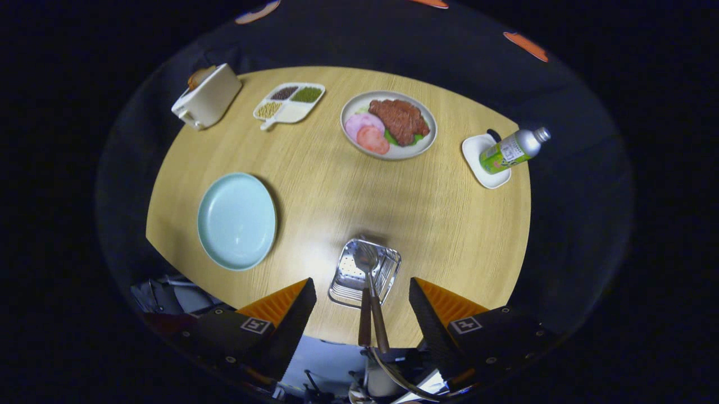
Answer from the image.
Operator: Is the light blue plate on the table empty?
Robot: Yes, the light blue plate is empty.
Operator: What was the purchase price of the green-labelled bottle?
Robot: The photo cannot show its price.
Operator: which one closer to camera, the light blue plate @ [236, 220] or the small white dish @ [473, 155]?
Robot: The light blue plate
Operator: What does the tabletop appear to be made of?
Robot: The tabletop appears to be made of light-coloured wood or a wood-grain laminate.
